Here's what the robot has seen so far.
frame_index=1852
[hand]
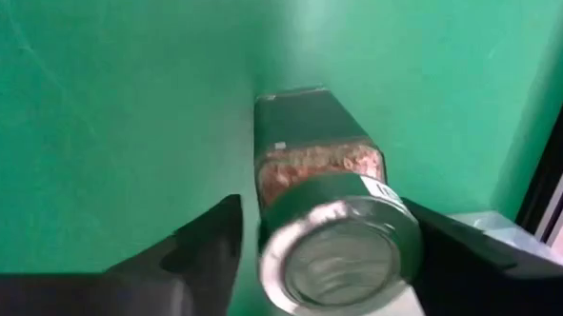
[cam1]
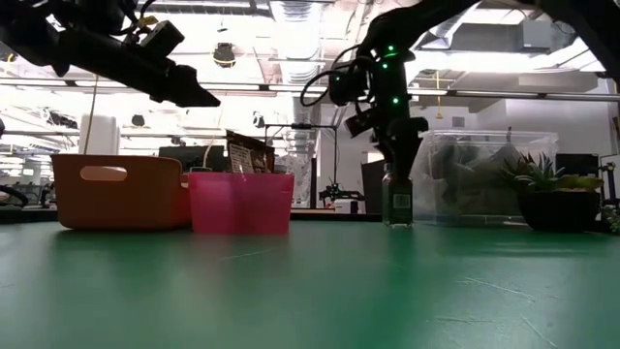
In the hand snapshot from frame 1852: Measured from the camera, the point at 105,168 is 176mm away.
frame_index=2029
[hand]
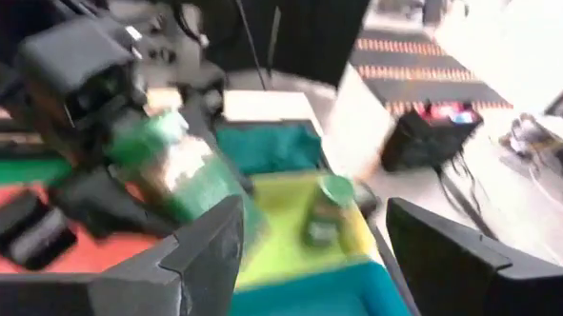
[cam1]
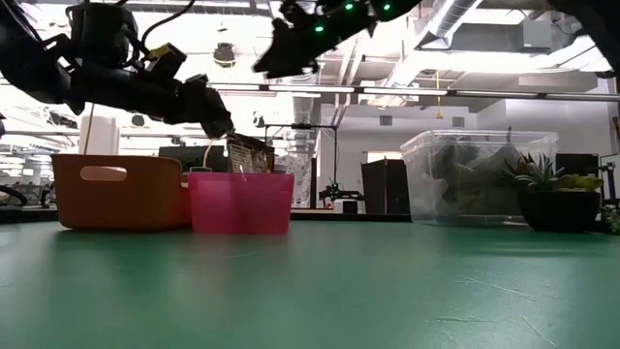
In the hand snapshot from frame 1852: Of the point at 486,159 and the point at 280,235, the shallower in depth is the point at 280,235.
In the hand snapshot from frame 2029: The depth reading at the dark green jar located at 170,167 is 173mm.
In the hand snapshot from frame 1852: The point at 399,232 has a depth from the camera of 75mm.
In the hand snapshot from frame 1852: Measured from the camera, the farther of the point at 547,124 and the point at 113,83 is the point at 547,124.
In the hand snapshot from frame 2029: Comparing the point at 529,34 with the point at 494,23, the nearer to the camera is the point at 529,34.
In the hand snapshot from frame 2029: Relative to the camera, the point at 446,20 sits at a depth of 4554mm.
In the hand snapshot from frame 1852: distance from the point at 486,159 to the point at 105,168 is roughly 234mm
